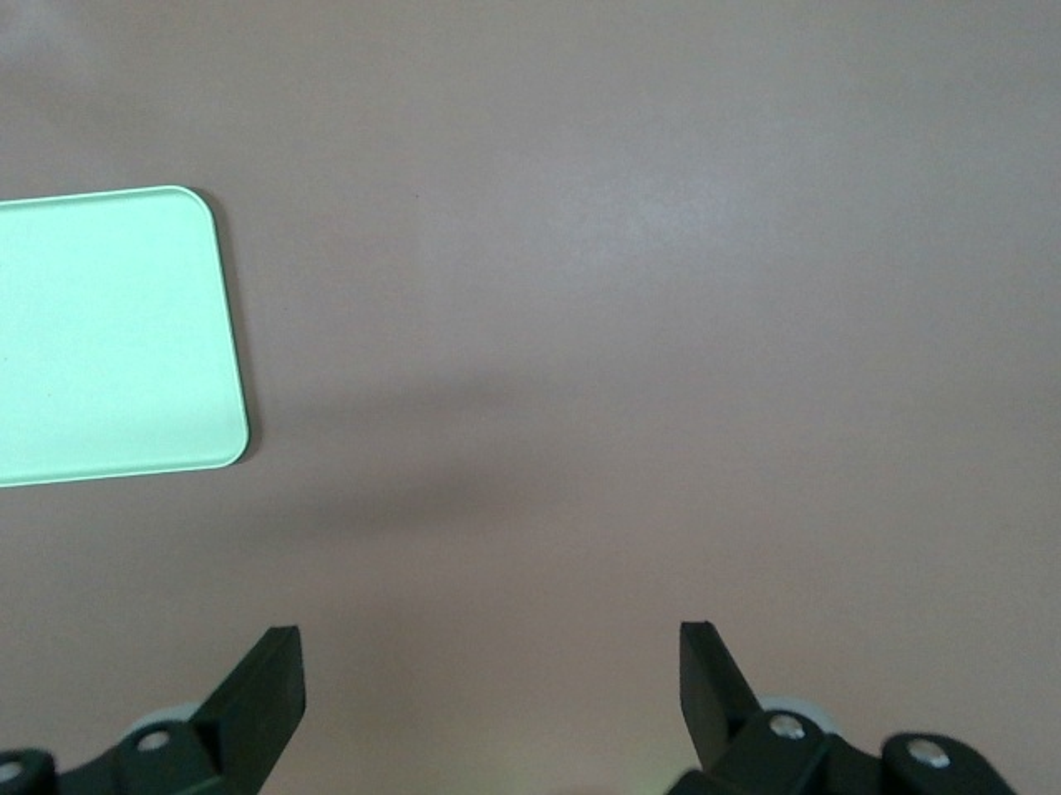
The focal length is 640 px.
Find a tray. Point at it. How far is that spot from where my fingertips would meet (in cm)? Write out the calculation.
Where the fingertips would meet: pixel (492, 633), depth ≈ 16.4 cm
Tray: pixel (120, 371), depth ≈ 61.0 cm
Forward = object depth - fingertip depth = 61.0 - 16.4 = 44.6 cm
Right of the fingertips ≈ -38.7 cm
Down from the fingertips ≈ -8.7 cm
Total distance = √(forward² + right² + down²) = √(44.6² + (-38.7)² + (-8.7)²) = 59.7 cm
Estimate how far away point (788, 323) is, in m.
0.598
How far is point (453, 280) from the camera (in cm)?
59.6
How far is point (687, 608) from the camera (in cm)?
64.5
